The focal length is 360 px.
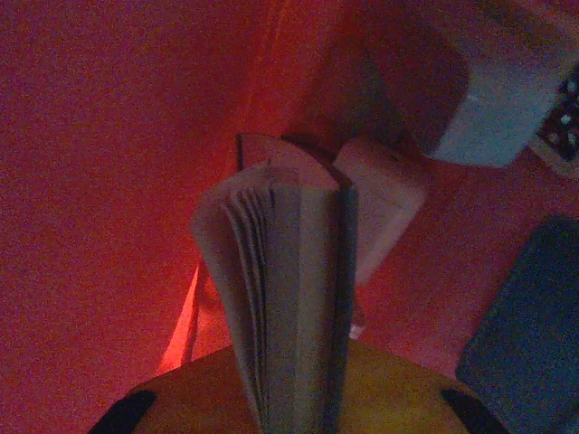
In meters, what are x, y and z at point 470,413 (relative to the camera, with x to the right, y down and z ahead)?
(0.029, 0.031, 0.057)

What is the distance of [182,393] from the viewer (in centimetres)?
6.4

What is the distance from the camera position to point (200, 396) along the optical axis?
2.47 inches

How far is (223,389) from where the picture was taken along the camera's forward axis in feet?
0.217

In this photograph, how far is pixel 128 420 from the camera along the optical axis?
0.056 m

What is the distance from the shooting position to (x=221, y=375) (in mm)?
71

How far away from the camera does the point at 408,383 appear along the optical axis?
0.067 m

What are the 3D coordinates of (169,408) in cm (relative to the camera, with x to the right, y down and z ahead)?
(-2.0, 3.1, 5.9)

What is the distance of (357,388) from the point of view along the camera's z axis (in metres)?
0.068

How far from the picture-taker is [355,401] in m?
0.061

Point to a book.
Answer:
(289, 308)

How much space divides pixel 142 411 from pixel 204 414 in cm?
1.0
